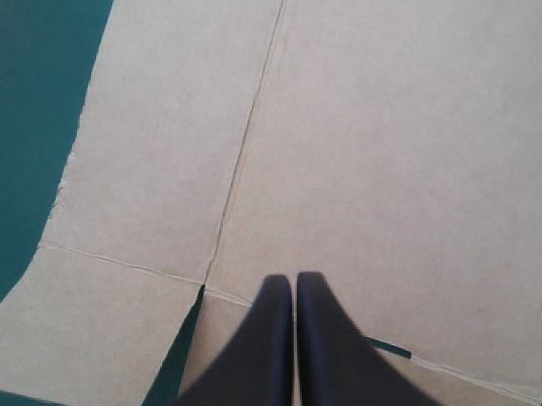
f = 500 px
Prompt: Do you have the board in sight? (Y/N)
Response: Y.

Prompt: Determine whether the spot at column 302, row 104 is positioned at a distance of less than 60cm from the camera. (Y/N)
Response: Y.

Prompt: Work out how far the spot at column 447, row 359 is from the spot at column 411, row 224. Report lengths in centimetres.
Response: I'd say 6.8cm.

